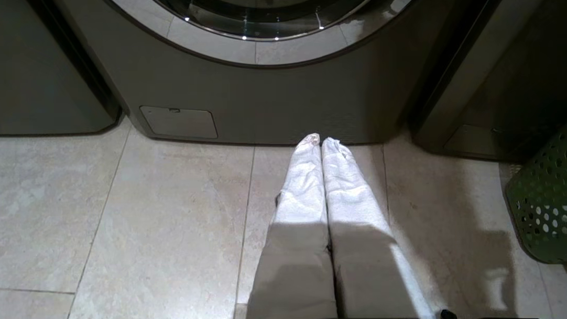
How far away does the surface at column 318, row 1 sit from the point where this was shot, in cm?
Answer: 53 cm
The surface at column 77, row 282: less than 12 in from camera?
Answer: No
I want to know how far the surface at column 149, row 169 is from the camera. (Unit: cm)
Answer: 84 cm
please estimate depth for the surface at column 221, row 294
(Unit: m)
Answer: 0.71 m
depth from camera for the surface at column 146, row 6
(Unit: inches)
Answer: 21 in
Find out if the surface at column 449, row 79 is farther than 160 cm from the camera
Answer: No
